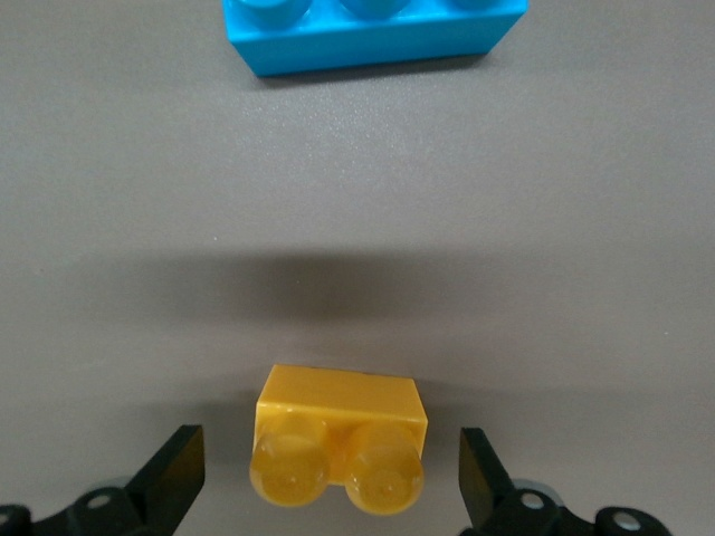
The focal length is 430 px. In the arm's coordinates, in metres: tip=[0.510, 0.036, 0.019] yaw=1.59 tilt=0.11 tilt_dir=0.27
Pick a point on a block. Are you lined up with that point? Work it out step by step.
Block: pixel (346, 429)
Spot straight below the gripper: (333, 436)
Offset right in the picture ≈ 0.005 m
Offset up in the picture ≈ 0.008 m
Picture right, in the arm's axes = (cos(yaw), sin(yaw)) = (cos(1.59), sin(1.59)) = (-0.019, 1.000)
Picture up, in the arm's axes = (-sin(yaw), cos(yaw)) = (-1.000, -0.019)
Move = offset right × picture right + offset up × picture up = 0.005 × (-0.019, 1.000) + 0.008 × (-1.000, -0.019) = (-0.008, 0.005) m
Goal = tip + move = (0.510, 0.036) + (-0.008, 0.005) = (0.502, 0.041) m
Distance to move = √((-0.008)² + 0.005²) = 0.009 m
Lined up (within 0.02 m)? 0.009 < 0.02, so yes
